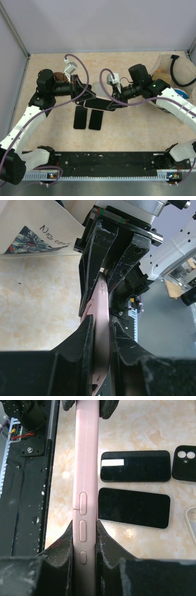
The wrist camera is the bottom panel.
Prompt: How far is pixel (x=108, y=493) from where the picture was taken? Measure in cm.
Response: The camera is 37.8 cm from pixel (x=108, y=493).

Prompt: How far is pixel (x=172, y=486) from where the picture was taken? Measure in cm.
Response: The camera is 36.5 cm from pixel (x=172, y=486).

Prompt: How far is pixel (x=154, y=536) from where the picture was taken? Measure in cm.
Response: The camera is 34.5 cm from pixel (x=154, y=536).

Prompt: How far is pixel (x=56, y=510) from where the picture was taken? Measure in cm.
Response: The camera is 39.7 cm from pixel (x=56, y=510).

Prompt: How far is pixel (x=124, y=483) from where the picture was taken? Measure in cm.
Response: The camera is 38.6 cm from pixel (x=124, y=483).

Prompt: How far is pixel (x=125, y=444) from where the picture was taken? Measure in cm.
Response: The camera is 41.1 cm from pixel (x=125, y=444).

